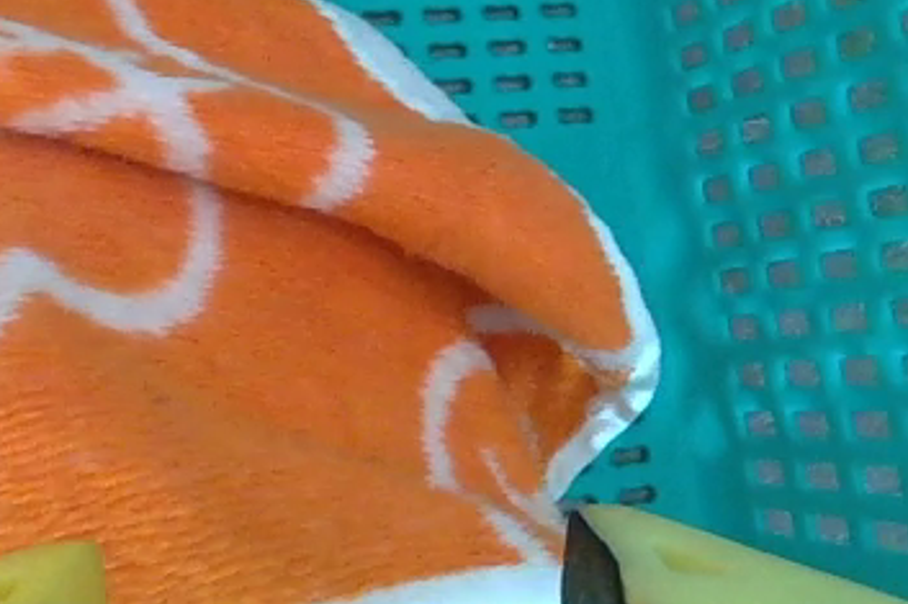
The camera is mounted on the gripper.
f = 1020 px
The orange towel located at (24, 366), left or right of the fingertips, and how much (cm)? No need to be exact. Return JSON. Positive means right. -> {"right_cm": -4}
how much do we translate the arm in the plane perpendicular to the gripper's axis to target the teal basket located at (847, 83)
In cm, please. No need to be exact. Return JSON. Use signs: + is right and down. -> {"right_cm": 10, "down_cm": 0}
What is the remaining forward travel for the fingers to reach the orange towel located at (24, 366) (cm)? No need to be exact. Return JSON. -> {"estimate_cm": 4}
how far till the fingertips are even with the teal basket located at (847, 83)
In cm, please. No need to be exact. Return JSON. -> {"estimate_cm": 12}
